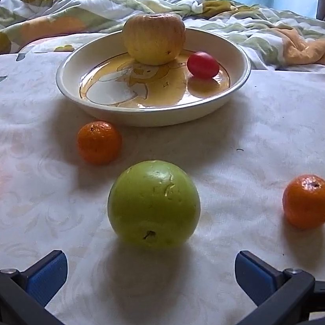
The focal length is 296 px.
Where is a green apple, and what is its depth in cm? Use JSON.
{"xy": [153, 209], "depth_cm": 15.4}
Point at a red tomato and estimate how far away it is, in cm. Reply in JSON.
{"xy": [202, 65], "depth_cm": 28.3}
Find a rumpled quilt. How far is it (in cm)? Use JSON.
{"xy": [34, 17], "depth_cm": 93.7}
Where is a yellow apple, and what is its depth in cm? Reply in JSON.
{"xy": [153, 38], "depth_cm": 28.3}
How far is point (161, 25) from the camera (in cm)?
27.8
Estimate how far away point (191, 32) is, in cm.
33.1
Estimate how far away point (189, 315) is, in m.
0.152
